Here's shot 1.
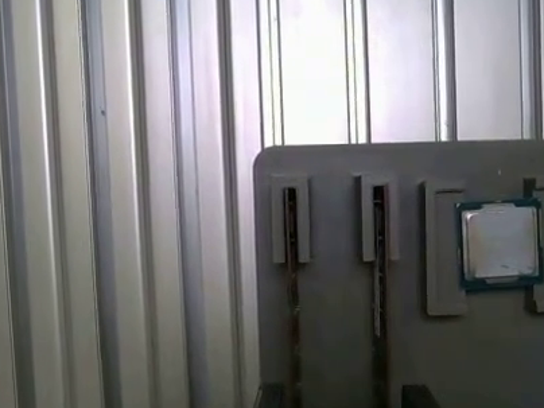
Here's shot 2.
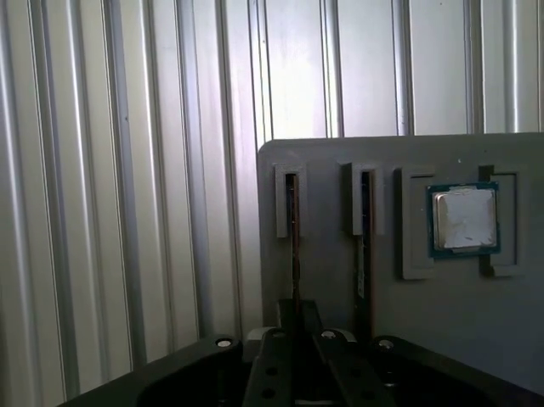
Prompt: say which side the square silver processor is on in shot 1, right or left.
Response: right

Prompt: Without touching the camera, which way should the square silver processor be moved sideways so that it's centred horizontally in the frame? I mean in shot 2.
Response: left

